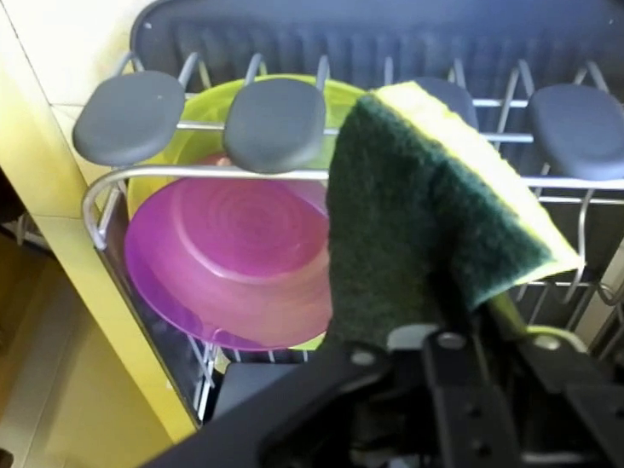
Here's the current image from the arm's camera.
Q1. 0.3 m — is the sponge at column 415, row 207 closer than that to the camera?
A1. Yes.

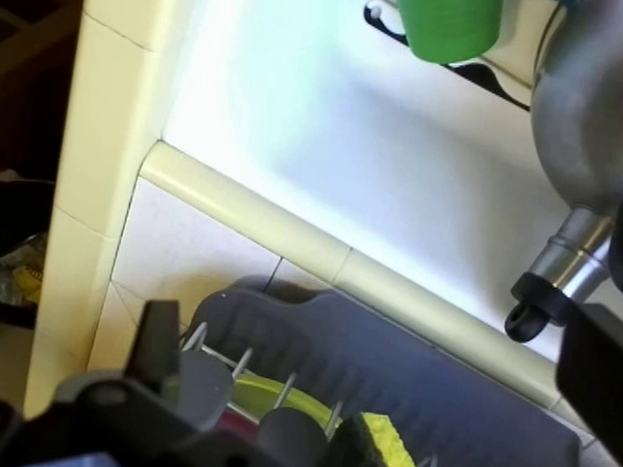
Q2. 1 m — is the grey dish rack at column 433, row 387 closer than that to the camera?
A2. Yes.

